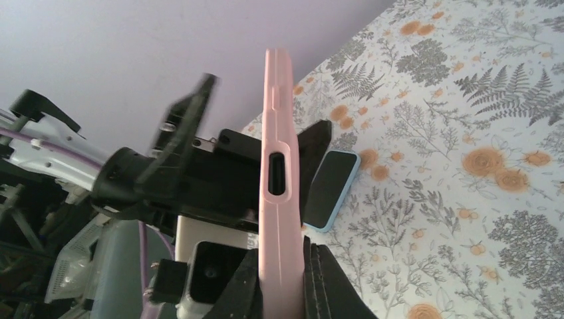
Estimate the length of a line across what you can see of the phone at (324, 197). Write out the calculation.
True size: about 15.2 cm
Opposite edges: (311, 227), (346, 151)
Size in the image = sqrt((346 - 311)^2 + (227 - 151)^2) = 84 px
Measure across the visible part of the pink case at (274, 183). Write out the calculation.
True size: about 1.2 cm
Opposite edges: (261, 183), (298, 183)
Size in the image = 298 - 261 = 37 px
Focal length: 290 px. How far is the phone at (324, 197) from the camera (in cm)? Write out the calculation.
Depth = focal length * true size / size in the image = 290 * 15.2 / 84 = 52.5 cm
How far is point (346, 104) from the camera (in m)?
0.608
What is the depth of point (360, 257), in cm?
42.0
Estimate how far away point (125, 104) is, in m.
0.756
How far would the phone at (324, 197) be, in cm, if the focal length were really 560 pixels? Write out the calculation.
Depth = focal length * true size / size in the image = 560 * 15.2 / 84 = 101.3 cm
